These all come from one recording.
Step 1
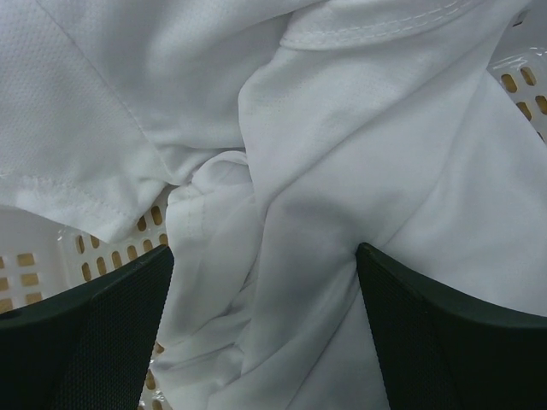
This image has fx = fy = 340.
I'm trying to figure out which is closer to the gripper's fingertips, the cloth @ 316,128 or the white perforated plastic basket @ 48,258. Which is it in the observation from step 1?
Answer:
the cloth
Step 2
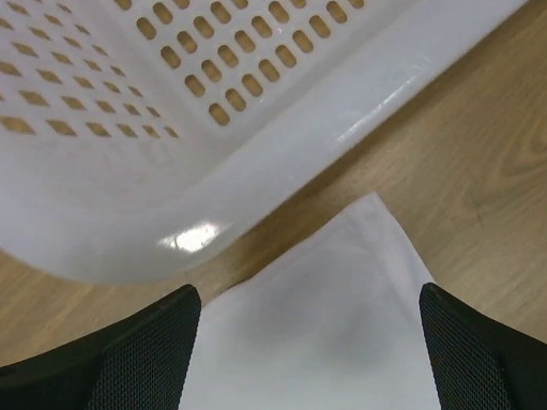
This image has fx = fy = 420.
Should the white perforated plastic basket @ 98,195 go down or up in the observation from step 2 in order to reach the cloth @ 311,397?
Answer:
down
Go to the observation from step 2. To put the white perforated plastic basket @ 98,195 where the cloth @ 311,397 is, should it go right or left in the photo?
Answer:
right
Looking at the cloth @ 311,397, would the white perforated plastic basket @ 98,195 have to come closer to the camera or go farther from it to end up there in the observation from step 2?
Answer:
farther
